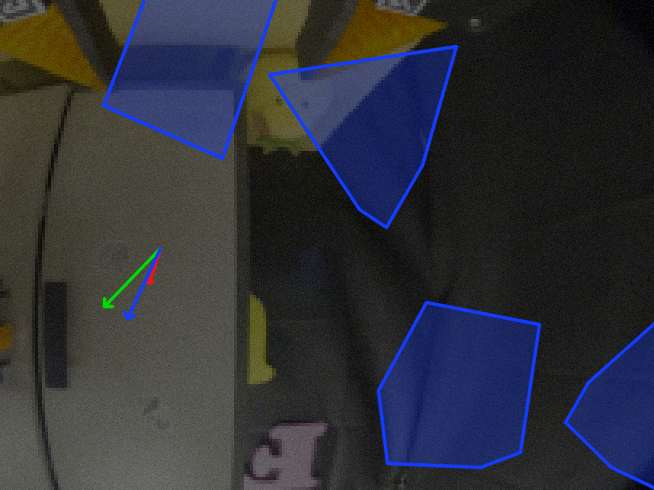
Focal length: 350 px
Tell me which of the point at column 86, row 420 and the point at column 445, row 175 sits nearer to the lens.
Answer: point at column 86, row 420
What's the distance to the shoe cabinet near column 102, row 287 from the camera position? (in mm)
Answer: 345
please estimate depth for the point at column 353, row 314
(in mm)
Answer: 985
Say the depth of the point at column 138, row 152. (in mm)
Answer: 394
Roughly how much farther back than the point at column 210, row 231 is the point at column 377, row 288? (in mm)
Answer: 603
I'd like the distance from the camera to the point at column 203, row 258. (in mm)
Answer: 402
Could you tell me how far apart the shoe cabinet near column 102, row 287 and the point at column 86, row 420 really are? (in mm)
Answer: 207
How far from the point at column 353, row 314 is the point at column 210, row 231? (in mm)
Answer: 664
